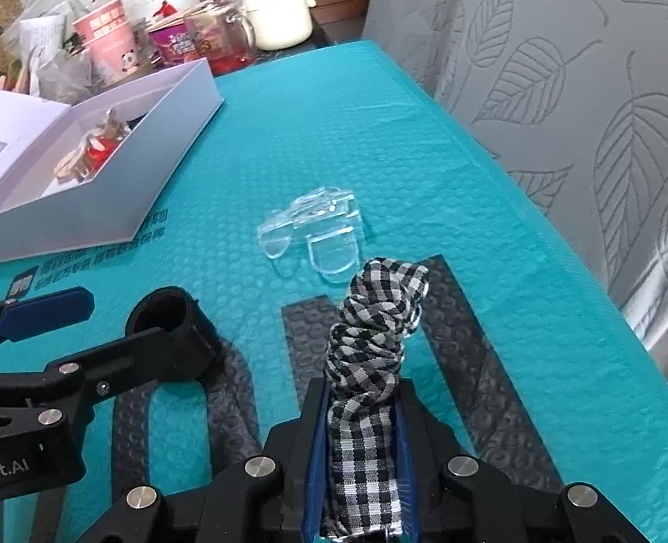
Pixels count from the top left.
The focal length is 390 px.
Which one is more in the foreground, the surface at (125,43) or the surface at (265,396)? Return JSON. -> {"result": "surface at (265,396)"}
For this image, determine the depth of the surface at (577,351). In millimeters, please. Return JSON. -> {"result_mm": 137}
How far off is the surface at (66,83) from the surface at (125,43), in millimeters? Return JSON. -> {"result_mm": 114}
